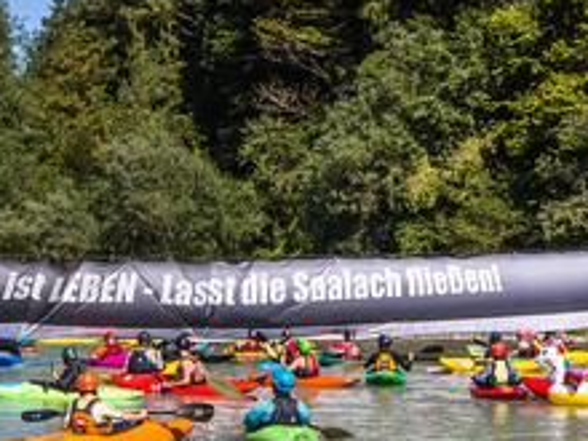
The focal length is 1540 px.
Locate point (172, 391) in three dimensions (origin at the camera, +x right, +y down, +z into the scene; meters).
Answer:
(-2.76, 3.90, 35.33)

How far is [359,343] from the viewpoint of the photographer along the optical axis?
192ft

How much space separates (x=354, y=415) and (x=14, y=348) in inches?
722

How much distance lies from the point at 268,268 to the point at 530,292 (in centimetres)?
509

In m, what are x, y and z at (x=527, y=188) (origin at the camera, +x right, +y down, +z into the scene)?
(10.38, -1.43, 68.02)

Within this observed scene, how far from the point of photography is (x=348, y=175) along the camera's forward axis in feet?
229

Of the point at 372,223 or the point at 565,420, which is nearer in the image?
the point at 565,420

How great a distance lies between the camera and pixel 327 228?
72.4 m

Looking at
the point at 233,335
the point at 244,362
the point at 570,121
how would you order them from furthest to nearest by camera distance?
the point at 570,121
the point at 244,362
the point at 233,335

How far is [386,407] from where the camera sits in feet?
113

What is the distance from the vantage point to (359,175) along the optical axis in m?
69.3

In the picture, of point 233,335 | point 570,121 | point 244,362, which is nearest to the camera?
point 233,335

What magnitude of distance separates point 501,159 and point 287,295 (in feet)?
139

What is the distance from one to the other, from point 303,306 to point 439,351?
758 inches

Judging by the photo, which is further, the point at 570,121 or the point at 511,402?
the point at 570,121

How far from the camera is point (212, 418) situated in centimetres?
3135

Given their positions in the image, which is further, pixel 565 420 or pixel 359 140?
pixel 359 140

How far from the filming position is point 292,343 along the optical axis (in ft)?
126

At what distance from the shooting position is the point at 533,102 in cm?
6745

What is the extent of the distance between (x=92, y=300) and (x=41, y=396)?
19.7 ft

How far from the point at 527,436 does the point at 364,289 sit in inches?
166

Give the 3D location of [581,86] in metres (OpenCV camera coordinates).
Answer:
(12.32, -5.74, 65.71)

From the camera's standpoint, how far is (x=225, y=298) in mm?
29937
